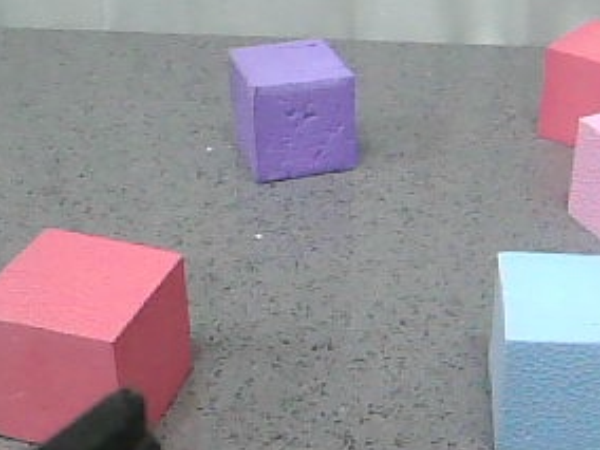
(1) I'd like the distance from the camera to the spot at <28, 77>. (in mm) Answer in JSON.
Solution: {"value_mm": 731}
(2) How far do you reckon the spot at <28, 77> is from the spot at <584, 434>? (in mm) Answer in JSON.
Solution: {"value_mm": 479}
(3) Of the spot at <398, 47> and the spot at <22, 290>, is the latter farther from the camera? Answer in JSON.
Solution: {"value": false}
(4) Work out how far the spot at <22, 290> is from the spot at <448, 326>. (in mm) Answer in JSON.
Solution: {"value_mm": 189}
